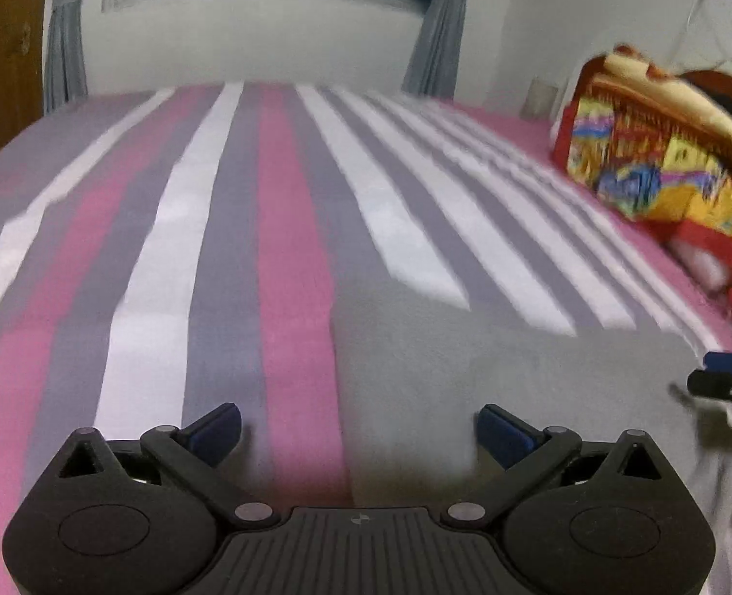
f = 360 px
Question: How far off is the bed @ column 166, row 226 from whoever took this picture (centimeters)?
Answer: 26.5 cm.

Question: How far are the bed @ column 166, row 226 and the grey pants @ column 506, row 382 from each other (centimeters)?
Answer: 27.7 cm.

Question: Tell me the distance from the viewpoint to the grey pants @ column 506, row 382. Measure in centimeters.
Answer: 19.6 cm.

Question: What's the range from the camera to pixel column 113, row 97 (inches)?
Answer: 25.1 in.

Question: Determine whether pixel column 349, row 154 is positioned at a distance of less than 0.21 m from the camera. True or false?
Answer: False.

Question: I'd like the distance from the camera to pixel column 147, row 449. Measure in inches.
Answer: 2.9 in.

